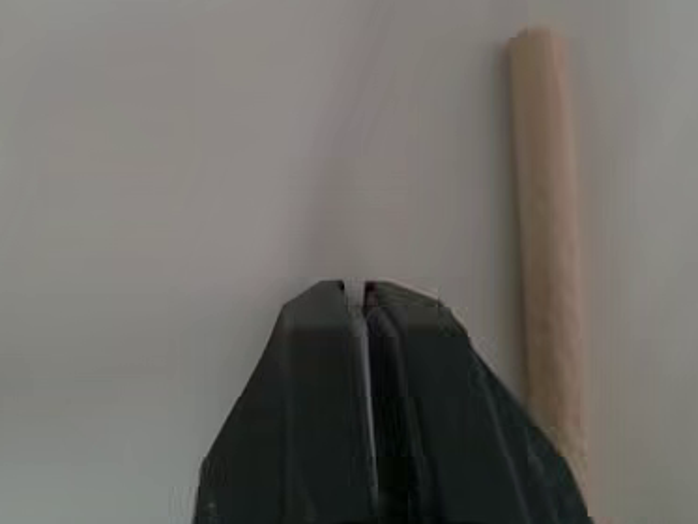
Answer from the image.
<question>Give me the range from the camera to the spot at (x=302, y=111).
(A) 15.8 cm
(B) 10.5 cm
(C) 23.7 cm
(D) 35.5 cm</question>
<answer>B</answer>
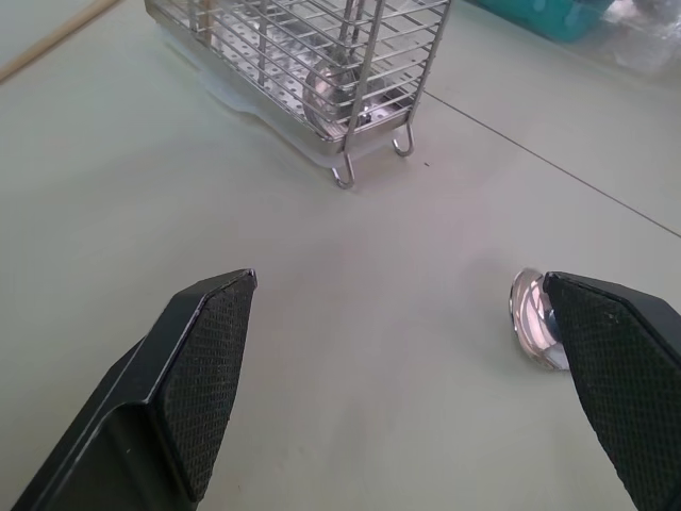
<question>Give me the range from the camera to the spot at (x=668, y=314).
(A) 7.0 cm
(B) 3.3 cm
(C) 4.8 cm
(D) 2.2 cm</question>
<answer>A</answer>
